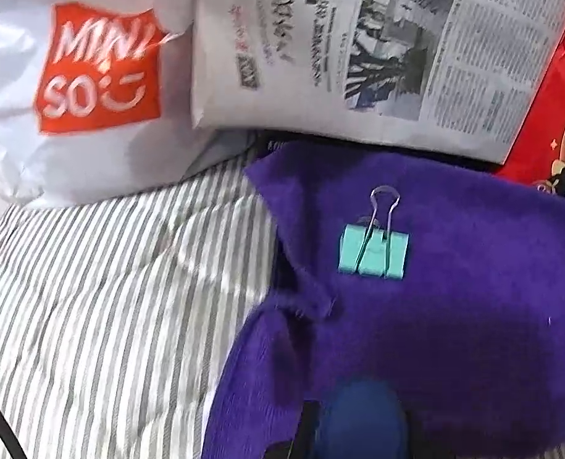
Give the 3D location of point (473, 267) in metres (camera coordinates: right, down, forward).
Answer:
(0.135, 0.024, 0.245)

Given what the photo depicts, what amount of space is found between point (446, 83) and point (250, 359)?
22.9 centimetres

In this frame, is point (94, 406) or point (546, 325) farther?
point (546, 325)

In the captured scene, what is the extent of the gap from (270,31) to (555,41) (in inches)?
8.28

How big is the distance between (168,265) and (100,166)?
8.9 cm

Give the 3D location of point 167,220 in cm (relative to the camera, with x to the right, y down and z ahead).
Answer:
(-8.5, -1.0, 27.2)

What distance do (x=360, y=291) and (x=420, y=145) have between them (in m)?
0.126

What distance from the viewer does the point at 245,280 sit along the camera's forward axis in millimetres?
233

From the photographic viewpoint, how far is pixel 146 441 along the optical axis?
0.158m

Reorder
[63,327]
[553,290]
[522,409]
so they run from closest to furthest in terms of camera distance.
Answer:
[522,409]
[63,327]
[553,290]

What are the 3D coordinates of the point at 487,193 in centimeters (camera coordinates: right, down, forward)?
(16.5, -3.7, 28.1)

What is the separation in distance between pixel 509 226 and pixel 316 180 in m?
0.168

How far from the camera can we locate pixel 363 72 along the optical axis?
24.2cm

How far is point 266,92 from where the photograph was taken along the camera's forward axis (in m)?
0.191

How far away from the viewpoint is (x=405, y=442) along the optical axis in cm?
8.3

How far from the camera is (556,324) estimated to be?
0.214m

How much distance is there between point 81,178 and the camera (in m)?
0.252

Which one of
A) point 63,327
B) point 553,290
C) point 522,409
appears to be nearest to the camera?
point 522,409

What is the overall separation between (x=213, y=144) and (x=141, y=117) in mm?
85

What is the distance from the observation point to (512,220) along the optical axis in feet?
0.933

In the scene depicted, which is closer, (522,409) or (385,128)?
(522,409)

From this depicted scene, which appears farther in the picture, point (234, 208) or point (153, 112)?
point (234, 208)

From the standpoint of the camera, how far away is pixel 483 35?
0.223 meters
